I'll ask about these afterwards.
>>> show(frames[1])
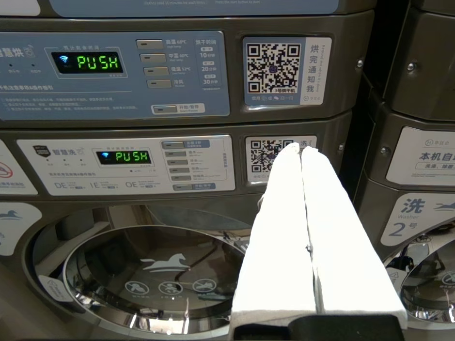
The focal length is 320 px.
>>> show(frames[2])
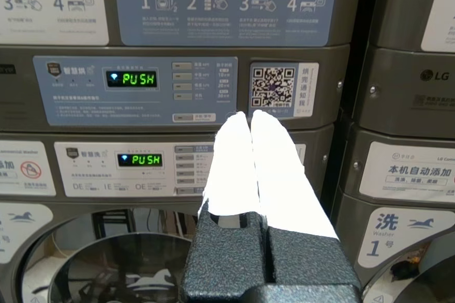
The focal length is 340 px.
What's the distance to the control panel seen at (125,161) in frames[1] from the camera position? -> 44.2 centimetres.
